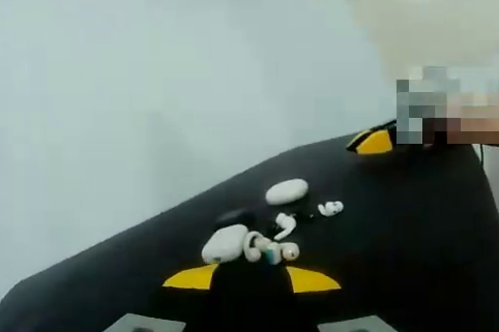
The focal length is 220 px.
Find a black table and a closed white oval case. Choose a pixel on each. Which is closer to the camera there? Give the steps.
Black table: at (411, 254), depth ≈ 10.9 cm
Closed white oval case: at (288, 189), depth ≈ 30.4 cm
Compare the depths: 10.9 < 30.4
Closer: black table
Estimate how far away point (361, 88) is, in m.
0.668
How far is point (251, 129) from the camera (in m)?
0.868
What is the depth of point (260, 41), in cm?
87.2
